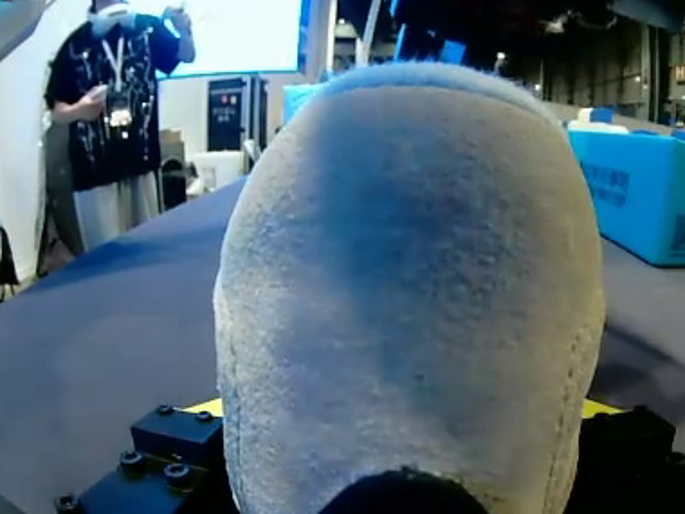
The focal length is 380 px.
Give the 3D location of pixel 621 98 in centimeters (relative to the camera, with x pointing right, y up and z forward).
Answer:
(458.1, 272.7, 470.9)

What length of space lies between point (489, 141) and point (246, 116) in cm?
502.7

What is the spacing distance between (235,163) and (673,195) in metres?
4.522

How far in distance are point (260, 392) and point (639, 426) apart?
0.078m

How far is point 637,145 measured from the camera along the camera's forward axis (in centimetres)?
32.4

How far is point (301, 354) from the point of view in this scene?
0.051 m

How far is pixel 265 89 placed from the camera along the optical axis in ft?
14.862

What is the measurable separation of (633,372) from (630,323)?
6.6 cm

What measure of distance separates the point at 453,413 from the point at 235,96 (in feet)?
16.979

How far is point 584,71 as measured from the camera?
17.226 feet

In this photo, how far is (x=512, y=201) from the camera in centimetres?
4.6

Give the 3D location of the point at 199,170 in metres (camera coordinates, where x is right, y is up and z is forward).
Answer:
(-1.771, 1.027, 4.321)

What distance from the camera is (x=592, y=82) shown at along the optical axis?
16.946 ft

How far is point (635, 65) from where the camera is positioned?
430.2cm

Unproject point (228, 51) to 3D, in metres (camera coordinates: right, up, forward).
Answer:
(-0.608, 1.005, 1.640)

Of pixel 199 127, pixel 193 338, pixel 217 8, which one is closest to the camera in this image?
pixel 193 338

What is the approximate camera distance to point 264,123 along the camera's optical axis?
4.548m

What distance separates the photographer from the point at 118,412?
150mm

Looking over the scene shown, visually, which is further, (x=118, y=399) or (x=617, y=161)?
(x=617, y=161)

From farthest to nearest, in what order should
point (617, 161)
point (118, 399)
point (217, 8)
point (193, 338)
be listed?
point (217, 8) → point (617, 161) → point (193, 338) → point (118, 399)

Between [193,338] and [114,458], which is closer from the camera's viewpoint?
[114,458]

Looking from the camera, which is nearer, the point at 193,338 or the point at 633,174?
the point at 193,338

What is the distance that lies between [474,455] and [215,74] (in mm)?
1993
